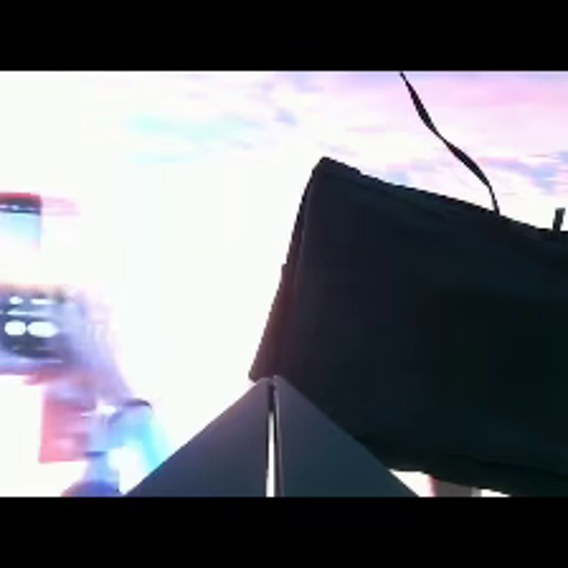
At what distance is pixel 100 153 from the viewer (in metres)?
0.498

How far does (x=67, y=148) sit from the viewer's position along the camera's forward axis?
1.604 feet

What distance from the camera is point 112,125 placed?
0.504 m

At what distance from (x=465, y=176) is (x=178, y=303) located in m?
0.283

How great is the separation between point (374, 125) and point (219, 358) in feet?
0.848

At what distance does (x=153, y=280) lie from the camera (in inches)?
18.76

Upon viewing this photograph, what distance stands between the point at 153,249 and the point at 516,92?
1.255 ft

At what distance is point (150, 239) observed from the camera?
0.484 m

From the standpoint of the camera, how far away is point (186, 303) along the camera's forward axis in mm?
477

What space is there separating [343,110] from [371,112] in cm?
2.7

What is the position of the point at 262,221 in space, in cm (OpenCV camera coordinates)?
(-0.2, -6.0, 50.4)

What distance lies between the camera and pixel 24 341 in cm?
44.8

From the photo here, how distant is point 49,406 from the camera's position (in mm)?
441

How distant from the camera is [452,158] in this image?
55.4 cm

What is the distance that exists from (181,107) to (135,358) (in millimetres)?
219

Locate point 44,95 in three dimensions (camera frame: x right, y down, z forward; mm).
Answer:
(-181, -164, 501)

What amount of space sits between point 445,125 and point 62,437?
1.395ft

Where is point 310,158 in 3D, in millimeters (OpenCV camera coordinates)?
(40, -118, 528)
